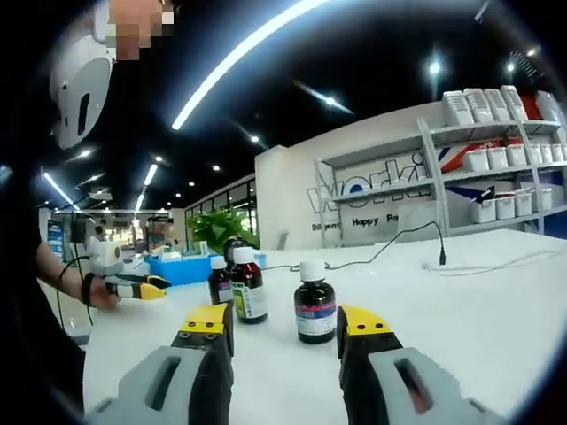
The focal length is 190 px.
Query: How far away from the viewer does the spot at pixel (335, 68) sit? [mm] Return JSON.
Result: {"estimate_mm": 1700}
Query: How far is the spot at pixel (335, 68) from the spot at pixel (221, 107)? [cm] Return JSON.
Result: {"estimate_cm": 166.6}
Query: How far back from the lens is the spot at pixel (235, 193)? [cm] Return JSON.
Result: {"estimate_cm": 500.5}
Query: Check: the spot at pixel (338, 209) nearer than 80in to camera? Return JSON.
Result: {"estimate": false}
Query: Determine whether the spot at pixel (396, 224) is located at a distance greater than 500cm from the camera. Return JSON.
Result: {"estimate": false}
